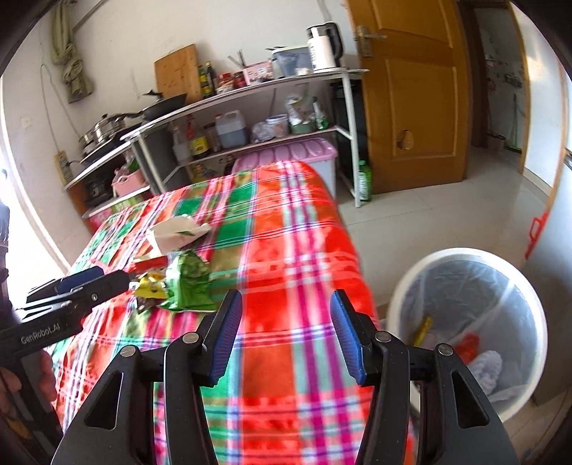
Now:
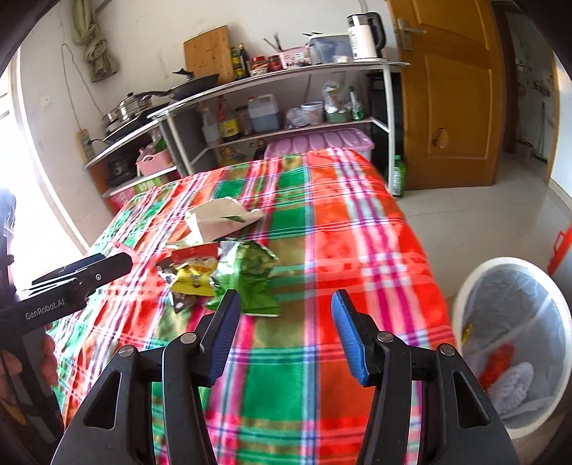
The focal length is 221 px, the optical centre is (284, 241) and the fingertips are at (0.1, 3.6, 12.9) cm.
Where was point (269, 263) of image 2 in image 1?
[203, 268]
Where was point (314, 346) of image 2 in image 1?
[240, 334]
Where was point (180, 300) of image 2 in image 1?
[142, 303]
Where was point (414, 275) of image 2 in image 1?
[336, 272]
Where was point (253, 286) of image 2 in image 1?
[194, 288]
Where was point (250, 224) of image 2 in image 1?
[200, 237]
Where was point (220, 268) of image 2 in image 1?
[168, 274]
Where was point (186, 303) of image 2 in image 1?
[146, 305]
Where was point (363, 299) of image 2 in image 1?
[284, 295]
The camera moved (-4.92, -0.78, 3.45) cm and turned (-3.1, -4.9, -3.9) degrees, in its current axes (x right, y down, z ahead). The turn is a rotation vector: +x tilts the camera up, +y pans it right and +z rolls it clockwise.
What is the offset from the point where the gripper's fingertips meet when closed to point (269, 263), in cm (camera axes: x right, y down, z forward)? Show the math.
Same point in image 1: (203, 268)
Lens distortion: too large to triangulate
Depth ≈ 17.5 cm
Right of the camera = (x - centre x) * depth / focal length = (269 - 284) * 17.5 / 221 = -1.2 cm
Down from the camera = (y - centre y) * depth / focal length = (263 - 241) * 17.5 / 221 = 1.7 cm
From the fingertips = (right, down, depth) - fingertips = (-1.2, 1.7, 17.5) - (0.1, 3.6, 12.9) = (-1.3, -1.9, 4.6) cm
Would the fingertips close on that exact spot? no
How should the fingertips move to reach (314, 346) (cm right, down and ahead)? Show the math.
Same point in image 1: (240, 334)
Lens distortion: too large to triangulate
Depth ≈ 14.7 cm
Right of the camera ≈ 2.2 cm
Down from the camera ≈ 7.6 cm
From the fingertips = (right, down, depth) - fingertips = (2.2, 7.6, 14.7) - (0.1, 3.6, 12.9) = (2.1, 4.0, 1.8) cm
Would the fingertips close on that exact spot? no
